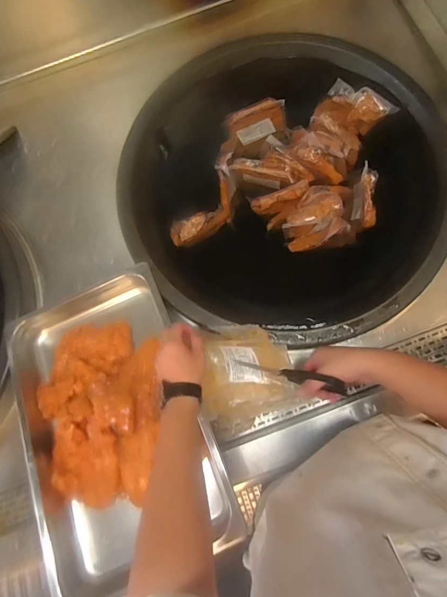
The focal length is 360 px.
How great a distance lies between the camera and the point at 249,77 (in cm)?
90.2

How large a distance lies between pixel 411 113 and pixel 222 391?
2.500 ft

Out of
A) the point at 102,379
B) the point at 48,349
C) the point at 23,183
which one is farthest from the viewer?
the point at 23,183

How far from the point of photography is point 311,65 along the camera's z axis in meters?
0.857

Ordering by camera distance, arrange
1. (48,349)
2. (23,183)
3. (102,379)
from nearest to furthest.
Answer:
(102,379) < (48,349) < (23,183)

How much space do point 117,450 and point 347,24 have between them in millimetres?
1262

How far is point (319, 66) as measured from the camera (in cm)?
84.9

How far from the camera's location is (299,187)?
0.787 m

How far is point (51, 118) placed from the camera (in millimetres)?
962

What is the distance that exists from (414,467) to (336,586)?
0.150 metres

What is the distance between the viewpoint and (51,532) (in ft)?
2.145

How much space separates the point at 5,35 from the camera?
0.949 m

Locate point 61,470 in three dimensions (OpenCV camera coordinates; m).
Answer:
(-0.298, 0.316, 0.702)

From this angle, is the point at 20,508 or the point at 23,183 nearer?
the point at 20,508

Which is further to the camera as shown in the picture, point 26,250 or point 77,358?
point 26,250

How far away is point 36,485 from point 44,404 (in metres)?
0.141

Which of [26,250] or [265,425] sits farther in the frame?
[26,250]

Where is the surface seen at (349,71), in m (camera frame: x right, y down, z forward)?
(0.306, -0.552, 0.821)

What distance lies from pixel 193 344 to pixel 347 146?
60.7cm

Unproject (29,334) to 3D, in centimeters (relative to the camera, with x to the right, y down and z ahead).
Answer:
(-41.4, 7.4, 79.7)

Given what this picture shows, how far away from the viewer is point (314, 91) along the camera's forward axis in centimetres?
89.5

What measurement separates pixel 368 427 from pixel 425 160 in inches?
23.57

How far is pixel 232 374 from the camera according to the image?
739 millimetres
